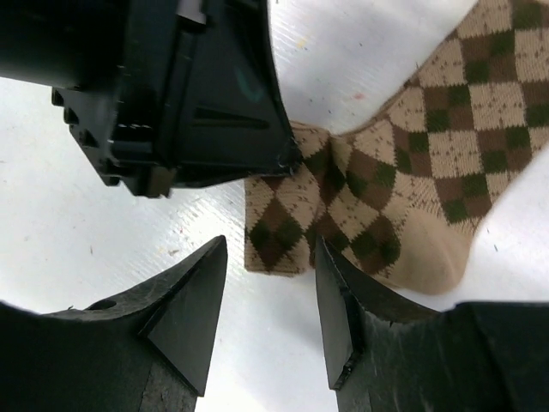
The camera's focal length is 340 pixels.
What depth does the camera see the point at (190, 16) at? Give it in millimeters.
83
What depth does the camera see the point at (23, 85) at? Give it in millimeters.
232
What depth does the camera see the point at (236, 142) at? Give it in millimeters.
135
